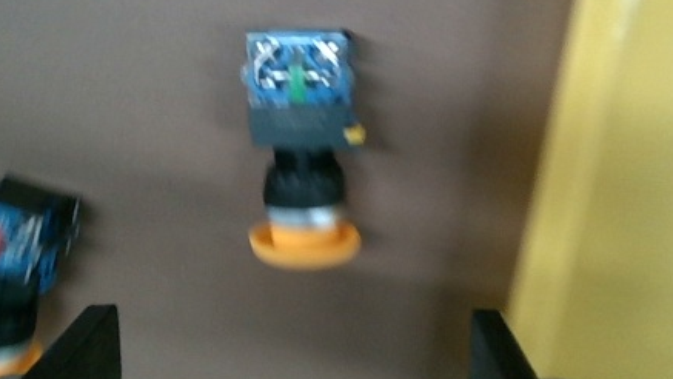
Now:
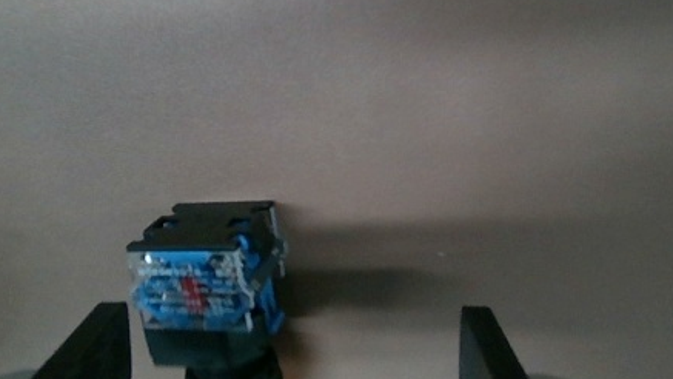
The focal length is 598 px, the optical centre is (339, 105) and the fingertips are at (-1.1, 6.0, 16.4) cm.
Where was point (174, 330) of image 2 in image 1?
out of view
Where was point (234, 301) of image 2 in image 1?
[23, 256]
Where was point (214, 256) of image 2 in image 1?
[24, 215]
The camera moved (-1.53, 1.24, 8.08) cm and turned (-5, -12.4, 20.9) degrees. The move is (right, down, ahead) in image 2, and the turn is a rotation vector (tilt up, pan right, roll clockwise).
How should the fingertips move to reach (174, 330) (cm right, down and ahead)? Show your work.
Same point in image 1: out of view, so can't triangulate
Estimated depth ≈ 15.7 cm
Right of the camera = (x - centre x) × depth / focal length = (174 - 339) × 15.7 / 598 = -4.3 cm
Down from the camera = (y - centre y) × depth / focal length = (330 - 105) × 15.7 / 598 = 5.9 cm
Offset = (right, down, depth) - fingertips = (-4.3, 5.9, 15.7) - (-1.1, 6.0, 16.4) = (-3.2, -0.1, -0.7) cm
If I closed now, would that point be between the fingertips? maybe
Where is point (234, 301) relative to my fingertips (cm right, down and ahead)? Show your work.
Same point in image 1: (23, 256)
Lens distortion: small
With the camera's turn undone = (23, 256) rotated by (5, 12.4, -20.9) degrees = (233, 264)
Shift in y = 264 - 301 = -37 px
Pixels from centre = 264 - 105 = 159 px
Depth = (focal length × move down - pixels from centre × move ahead) / shift = (598 × 1.24 - 159 × 8.08) / (-37) = (741.52 - 1284.72) / (-37) = -543.2 / (-37) = 14.7 cm
Right of the camera = (x - centre x) × depth / focal length = (234 - 339) × 14.7 / 598 = -2.6 cm
Down from the camera = (y - centre y) × depth / focal length = (301 - 105) × 14.7 / 598 = 4.8 cm
Offset = (right, down, depth) - fingertips = (-2.6, 4.8, 14.7) - (-1.1, 6.0, 16.4) = (-1.5, -1.2, -1.7) cm
If I closed now, would that point be between the fingertips? maybe
